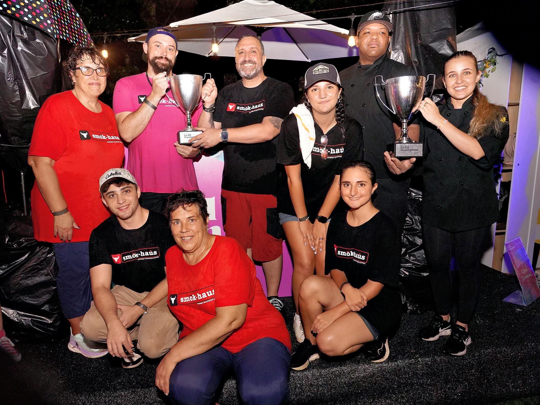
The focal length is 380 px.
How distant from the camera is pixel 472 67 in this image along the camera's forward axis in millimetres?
2379

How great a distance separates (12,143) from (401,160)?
2895 mm

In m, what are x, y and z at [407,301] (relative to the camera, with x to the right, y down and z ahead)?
(1.16, 0.84, 3.24)

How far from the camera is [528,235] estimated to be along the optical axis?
4367 mm

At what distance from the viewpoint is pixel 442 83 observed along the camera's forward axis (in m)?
3.58

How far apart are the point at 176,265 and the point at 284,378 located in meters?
0.85

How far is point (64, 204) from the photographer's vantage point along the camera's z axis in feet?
7.95

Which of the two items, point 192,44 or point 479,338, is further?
point 192,44

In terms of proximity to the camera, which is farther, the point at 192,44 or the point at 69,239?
the point at 192,44

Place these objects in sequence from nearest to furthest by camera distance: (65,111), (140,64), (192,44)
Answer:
1. (65,111)
2. (192,44)
3. (140,64)

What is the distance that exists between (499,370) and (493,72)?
3.17 metres

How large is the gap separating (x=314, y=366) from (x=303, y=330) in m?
0.28

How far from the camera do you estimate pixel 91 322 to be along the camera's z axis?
2.35 metres

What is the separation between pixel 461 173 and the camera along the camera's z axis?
8.26 ft

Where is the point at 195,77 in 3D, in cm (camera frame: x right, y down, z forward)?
(-47, -78, 236)

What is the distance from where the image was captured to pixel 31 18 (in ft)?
8.78

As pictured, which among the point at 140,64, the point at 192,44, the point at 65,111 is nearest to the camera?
the point at 65,111

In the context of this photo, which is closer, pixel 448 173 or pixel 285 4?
pixel 448 173

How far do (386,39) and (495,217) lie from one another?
1436 millimetres

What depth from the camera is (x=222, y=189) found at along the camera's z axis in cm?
297

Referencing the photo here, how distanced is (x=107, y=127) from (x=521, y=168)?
13.7 ft

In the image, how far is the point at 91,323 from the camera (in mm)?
2352

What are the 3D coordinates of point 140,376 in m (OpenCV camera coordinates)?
(-0.84, 1.13, 2.44)
